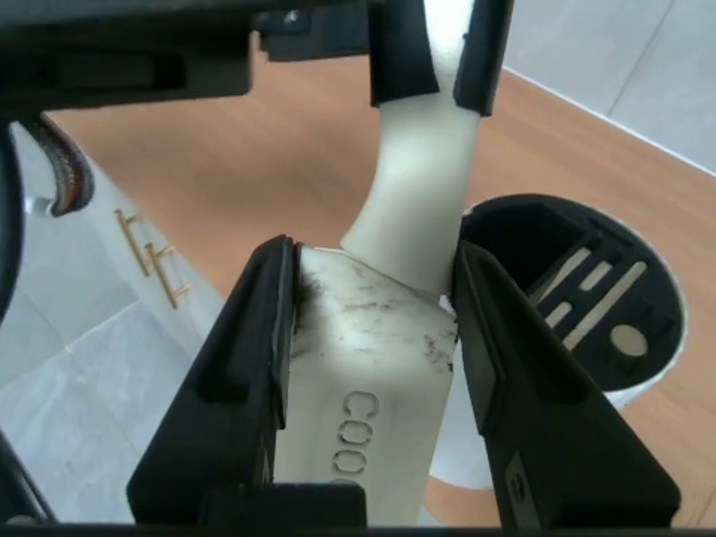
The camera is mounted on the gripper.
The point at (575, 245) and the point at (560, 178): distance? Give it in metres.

roughly 0.392 m

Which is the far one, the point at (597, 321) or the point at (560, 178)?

the point at (560, 178)

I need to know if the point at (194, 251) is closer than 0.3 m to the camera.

no

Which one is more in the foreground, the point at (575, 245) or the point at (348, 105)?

the point at (575, 245)

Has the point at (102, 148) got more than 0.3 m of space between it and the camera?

yes

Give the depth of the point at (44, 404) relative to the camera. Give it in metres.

roughly 1.265 m

